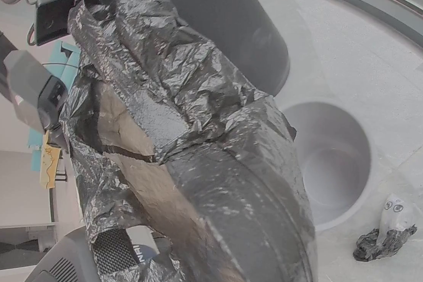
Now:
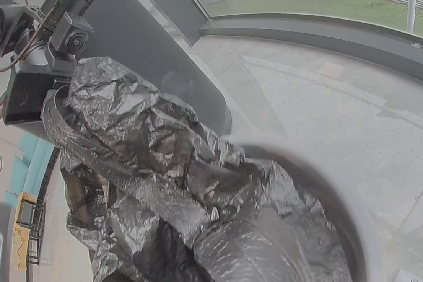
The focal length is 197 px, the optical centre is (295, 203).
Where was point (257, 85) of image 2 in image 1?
[312, 37]
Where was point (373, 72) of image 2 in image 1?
[409, 49]
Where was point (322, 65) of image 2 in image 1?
[370, 32]
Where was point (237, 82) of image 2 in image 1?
[295, 30]
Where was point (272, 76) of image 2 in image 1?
[326, 32]
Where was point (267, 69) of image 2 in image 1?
[322, 24]
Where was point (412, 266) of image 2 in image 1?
[399, 193]
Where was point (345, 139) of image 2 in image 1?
[375, 99]
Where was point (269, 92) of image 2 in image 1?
[322, 46]
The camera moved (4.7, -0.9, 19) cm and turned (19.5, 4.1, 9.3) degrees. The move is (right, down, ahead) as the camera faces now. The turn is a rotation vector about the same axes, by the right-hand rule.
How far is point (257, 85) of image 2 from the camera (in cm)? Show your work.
In image 1: (312, 37)
Lens distortion: too large to triangulate
Depth by eye ≈ 49.7 cm
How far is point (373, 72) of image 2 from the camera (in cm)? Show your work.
In image 1: (409, 49)
Lens distortion: too large to triangulate
Depth by eye ≈ 39.3 cm
